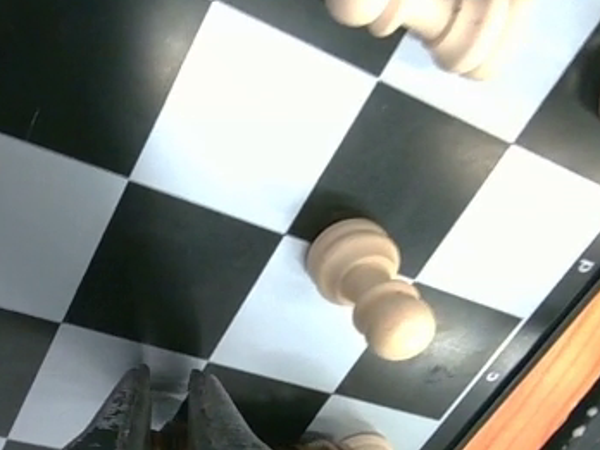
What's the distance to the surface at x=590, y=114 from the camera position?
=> ~0.149 m
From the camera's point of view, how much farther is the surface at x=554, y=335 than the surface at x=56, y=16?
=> ~0.069 m
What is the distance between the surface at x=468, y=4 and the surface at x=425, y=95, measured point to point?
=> ~0.023 m
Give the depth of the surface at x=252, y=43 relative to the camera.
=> ~0.120 m
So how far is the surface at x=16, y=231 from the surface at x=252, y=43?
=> ~0.050 m
